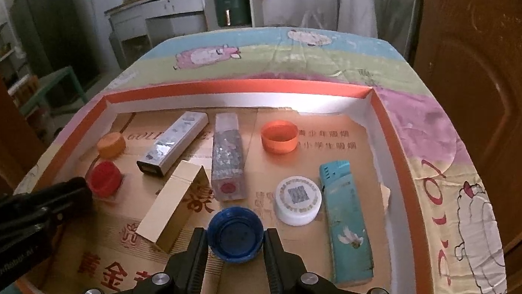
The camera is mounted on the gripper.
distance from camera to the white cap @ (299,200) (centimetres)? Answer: Approximately 13.3 centimetres.
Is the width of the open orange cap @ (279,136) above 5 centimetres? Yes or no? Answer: no
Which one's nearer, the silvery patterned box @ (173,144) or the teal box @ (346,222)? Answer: It's the teal box.
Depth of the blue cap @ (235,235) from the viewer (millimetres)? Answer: It's roughly 121 millimetres from the lens.
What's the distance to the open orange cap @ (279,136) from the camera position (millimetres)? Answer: Estimated at 177 millimetres.
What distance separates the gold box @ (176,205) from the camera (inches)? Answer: Approximately 5.3 inches.
